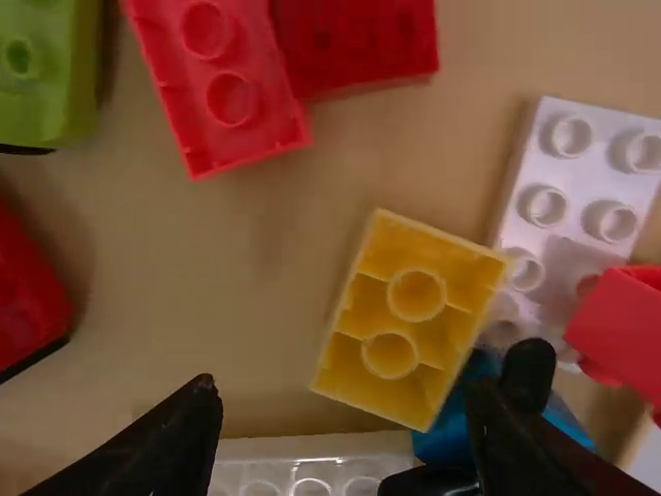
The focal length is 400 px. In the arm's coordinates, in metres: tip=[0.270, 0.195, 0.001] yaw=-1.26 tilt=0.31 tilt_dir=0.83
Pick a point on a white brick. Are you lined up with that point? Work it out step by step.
White brick: at (568, 185)
Spot straight below the gripper: (345, 382)
Error right in the image ≈ 0.053 m
Error up in the image ≈ 0.049 m
Image right, in the arm's axes = (cos(yaw), sin(yaw)) = (cos(-1.26), sin(-1.26)) = (0.306, -0.952)
Image up, in the arm's axes = (-sin(yaw), cos(yaw)) = (0.952, 0.306)
Move = error right * image right + error up * image up = 0.053 * (0.306, -0.952) + 0.049 * (0.952, 0.306) = (0.063, -0.035) m
New position = tip + move = (0.270, 0.195) + (0.063, -0.035) = (0.333, 0.160) m
Length of the move = sqrt(0.063^2 + (-0.035)^2) = 0.072 m
Lined up (within 0.02 m)? 0.072 >= 0.02, so no
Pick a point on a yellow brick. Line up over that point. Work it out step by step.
Yellow brick: at (415, 296)
Spot straight below the gripper: (345, 382)
Error right in the image ≈ 0.017 m
Error up in the image ≈ 0.023 m
Image right, in the arm's axes = (cos(yaw), sin(yaw)) = (cos(-1.26), sin(-1.26)) = (0.306, -0.952)
Image up, in the arm's axes = (-sin(yaw), cos(yaw)) = (0.952, 0.306)
Move = error right * image right + error up * image up = 0.017 * (0.306, -0.952) + 0.023 * (0.952, 0.306) = (0.027, -0.009) m
New position = tip + move = (0.270, 0.195) + (0.027, -0.009) = (0.297, 0.186) m
Length of the move = sqrt(0.027^2 + (-0.009)^2) = 0.028 m
Already lined up (within 0.02 m)? 0.028 >= 0.02, so no
